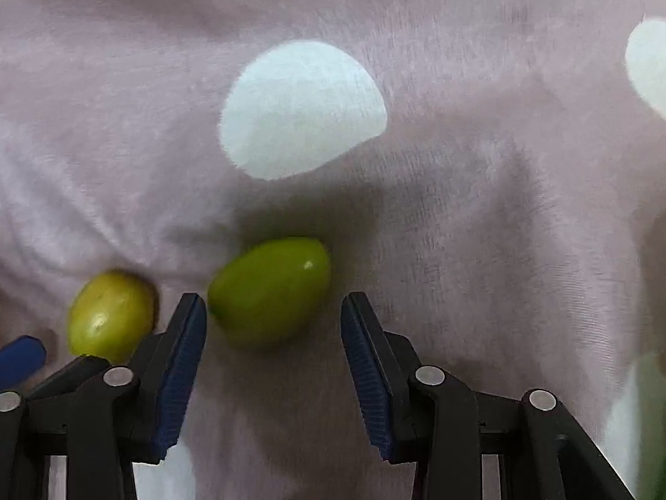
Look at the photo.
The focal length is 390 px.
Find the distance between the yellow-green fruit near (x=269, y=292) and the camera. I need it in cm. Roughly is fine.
12

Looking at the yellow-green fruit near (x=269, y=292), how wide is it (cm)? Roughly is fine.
4

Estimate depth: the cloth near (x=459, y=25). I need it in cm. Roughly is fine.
15

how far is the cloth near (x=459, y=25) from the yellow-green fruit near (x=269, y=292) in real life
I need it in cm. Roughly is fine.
14

